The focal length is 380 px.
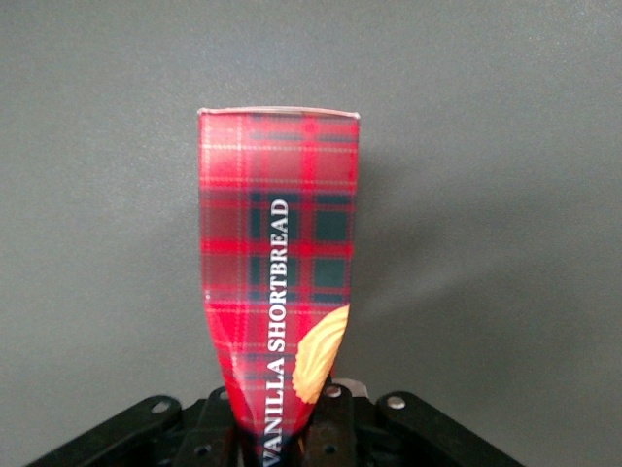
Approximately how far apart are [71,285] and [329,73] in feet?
0.582

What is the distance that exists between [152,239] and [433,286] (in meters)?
0.152

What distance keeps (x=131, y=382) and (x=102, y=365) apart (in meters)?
0.019

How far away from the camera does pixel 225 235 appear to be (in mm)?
89

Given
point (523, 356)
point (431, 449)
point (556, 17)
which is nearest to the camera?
point (431, 449)

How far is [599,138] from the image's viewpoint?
0.190 m

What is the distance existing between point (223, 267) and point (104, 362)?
16.5cm

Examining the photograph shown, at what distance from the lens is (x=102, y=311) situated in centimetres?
20.6

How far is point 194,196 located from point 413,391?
160 millimetres

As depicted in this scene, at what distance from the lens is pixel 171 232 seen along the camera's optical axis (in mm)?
199

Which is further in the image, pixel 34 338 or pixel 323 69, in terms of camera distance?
pixel 34 338

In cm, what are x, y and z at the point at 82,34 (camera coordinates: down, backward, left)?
(-10.1, -18.6, 11.5)

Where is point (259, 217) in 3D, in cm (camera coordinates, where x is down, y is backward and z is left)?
(-0.5, -8.8, 1.3)

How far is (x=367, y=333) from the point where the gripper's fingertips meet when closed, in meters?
0.059

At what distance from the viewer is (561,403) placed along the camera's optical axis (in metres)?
0.210

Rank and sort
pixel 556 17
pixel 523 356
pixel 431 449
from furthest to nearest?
pixel 523 356
pixel 556 17
pixel 431 449

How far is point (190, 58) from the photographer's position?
0.187 metres

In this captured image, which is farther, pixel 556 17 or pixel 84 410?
pixel 84 410

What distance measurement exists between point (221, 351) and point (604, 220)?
205 millimetres

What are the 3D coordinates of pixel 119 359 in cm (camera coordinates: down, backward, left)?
(6.7, -20.9, 10.9)

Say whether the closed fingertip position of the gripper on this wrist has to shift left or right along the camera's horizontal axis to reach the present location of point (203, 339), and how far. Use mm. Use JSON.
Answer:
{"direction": "left", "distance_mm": 48}

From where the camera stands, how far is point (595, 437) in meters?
0.212

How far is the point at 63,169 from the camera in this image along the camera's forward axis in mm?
195

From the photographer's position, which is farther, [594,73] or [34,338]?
[34,338]

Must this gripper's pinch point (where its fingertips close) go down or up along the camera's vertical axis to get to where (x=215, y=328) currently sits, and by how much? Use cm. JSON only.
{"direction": "up", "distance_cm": 3.0}

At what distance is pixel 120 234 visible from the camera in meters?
0.200

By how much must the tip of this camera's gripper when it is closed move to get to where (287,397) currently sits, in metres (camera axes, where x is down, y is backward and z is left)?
(-0.013, 0.069, -0.005)
